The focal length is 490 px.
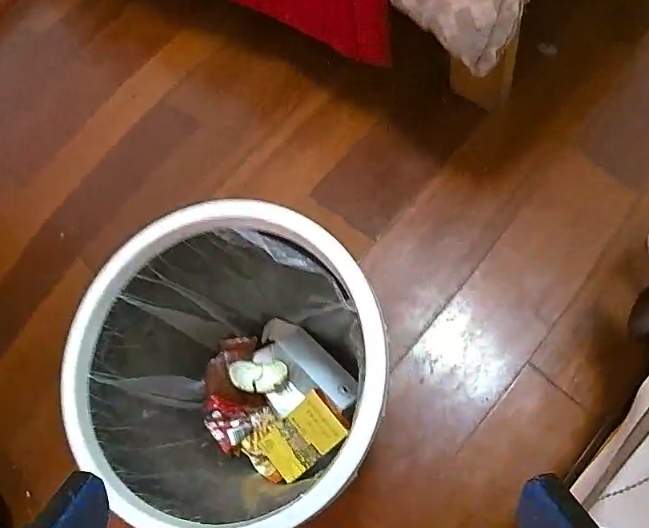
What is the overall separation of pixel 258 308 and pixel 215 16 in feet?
2.277

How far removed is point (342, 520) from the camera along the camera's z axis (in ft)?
1.659

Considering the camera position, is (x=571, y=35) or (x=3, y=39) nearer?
(x=571, y=35)

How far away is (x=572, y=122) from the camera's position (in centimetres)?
65.6

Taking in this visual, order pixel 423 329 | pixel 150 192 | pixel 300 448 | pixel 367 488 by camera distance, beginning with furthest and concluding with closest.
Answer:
pixel 150 192 → pixel 423 329 → pixel 367 488 → pixel 300 448

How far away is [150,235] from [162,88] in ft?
1.870

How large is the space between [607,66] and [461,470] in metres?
0.683

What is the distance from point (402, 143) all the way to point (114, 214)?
452mm

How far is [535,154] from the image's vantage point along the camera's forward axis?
2.114 ft

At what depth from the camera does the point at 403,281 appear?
0.605 m

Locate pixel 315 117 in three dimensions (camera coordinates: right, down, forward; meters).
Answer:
(-0.012, -0.224, 0.732)

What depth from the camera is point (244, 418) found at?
485mm

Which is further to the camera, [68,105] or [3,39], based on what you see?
[3,39]

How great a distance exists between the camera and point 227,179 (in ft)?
2.350

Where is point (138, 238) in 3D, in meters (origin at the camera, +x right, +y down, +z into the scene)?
(-0.146, -0.023, 0.372)

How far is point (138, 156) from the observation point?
774 mm

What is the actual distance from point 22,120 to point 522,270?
1.004m

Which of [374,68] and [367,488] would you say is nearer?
[367,488]

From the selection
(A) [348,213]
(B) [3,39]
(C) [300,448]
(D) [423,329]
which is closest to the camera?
(C) [300,448]

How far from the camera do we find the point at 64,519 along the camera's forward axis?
0.077 meters

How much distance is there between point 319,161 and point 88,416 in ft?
1.568

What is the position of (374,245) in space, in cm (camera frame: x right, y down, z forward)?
(6.3, -2.4, 63.1)

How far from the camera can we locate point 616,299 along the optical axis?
1.793 feet
